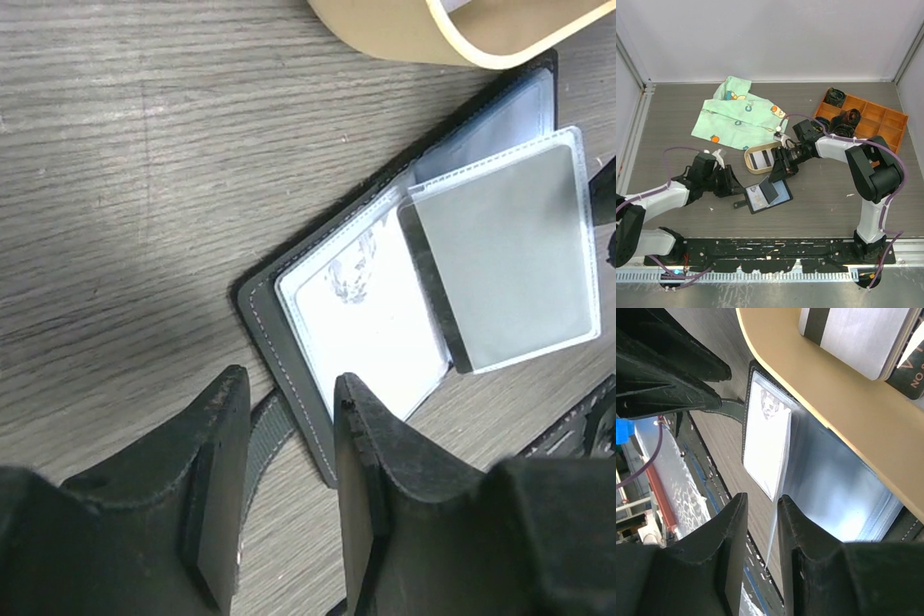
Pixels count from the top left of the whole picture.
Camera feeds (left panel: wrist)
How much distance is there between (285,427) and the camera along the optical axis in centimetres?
18.3

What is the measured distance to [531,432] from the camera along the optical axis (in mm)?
348

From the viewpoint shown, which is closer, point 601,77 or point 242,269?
point 242,269

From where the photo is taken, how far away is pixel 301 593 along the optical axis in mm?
231

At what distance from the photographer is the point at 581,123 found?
0.253 meters

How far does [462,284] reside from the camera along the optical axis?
198mm

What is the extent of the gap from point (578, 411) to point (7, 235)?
0.392 metres

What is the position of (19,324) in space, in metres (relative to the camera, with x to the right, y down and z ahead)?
(-0.062, 0.003, 0.116)

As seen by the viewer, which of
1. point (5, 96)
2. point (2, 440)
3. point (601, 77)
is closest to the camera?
point (5, 96)

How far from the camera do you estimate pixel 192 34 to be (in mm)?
120

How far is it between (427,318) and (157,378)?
0.346 feet

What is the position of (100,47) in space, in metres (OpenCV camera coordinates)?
(-0.041, -0.052, 0.109)

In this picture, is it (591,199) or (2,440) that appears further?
(591,199)

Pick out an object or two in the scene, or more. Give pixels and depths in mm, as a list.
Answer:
- grey card [504, 264]: 190 mm
- holder [267, 314]: 158 mm
- whitish card [357, 321]: 180 mm

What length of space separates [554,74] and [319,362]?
145 millimetres

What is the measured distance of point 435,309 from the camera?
8.18 inches

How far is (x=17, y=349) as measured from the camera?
0.387ft

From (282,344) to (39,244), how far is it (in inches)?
2.92
